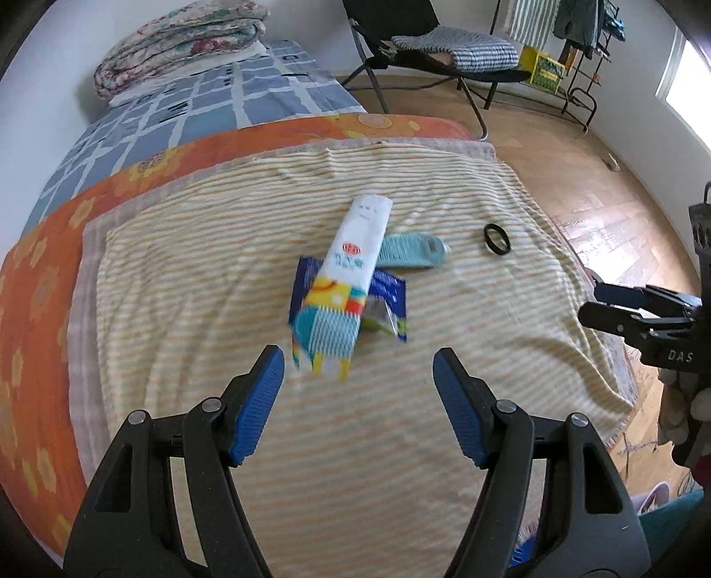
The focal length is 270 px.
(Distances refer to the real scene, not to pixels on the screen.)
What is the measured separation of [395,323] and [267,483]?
154 millimetres

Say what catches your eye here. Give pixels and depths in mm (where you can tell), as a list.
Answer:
- blue foil wrapper (391, 292)
- striped cloth (188, 275): 218 mm
- teal tube (411, 251): 247 mm
- black hair tie (496, 239)
- folding chair (393, 19)

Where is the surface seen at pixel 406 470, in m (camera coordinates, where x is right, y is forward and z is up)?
(0.036, 0.161, -0.137)

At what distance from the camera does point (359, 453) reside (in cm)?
16.5

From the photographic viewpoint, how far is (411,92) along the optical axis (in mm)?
1260

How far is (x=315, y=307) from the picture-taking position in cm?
17.4

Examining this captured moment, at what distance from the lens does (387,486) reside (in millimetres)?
154

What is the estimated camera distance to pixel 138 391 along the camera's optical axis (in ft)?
0.521

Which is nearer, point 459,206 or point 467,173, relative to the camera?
point 459,206

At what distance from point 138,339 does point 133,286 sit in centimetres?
5.9

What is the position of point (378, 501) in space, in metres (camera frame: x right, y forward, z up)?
(0.015, 0.147, -0.157)

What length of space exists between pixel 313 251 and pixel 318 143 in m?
0.174

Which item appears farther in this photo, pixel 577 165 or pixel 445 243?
pixel 577 165

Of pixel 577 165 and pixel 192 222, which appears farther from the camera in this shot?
pixel 577 165

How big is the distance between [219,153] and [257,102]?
9.68 inches

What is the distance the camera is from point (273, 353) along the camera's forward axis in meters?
0.105

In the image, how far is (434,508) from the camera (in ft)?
0.476

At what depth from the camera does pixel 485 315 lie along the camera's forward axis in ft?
0.761
